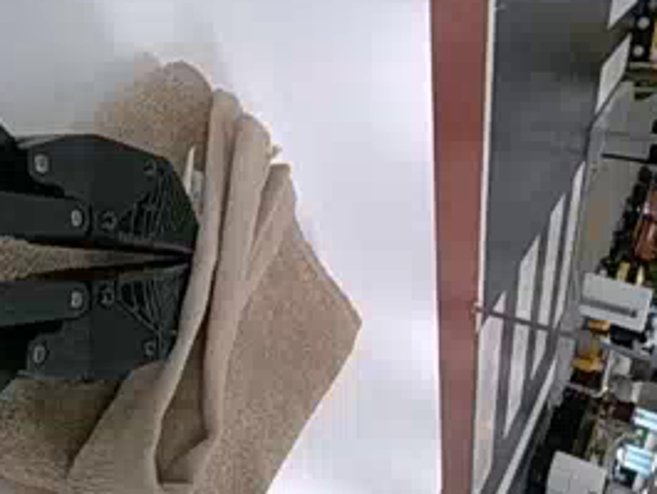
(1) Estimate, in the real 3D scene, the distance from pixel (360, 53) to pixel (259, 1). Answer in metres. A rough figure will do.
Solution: 0.1 metres
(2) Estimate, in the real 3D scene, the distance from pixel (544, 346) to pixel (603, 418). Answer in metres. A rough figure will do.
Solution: 4.1 metres
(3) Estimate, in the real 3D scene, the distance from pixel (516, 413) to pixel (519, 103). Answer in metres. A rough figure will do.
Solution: 3.8 metres
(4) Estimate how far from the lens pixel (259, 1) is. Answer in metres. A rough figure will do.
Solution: 0.3 metres
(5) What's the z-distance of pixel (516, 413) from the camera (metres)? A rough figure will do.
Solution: 5.8 metres
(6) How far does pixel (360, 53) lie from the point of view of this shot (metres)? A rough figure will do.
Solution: 0.4 metres
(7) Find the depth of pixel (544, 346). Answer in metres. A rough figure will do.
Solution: 6.3 metres
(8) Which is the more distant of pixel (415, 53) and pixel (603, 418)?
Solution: pixel (603, 418)
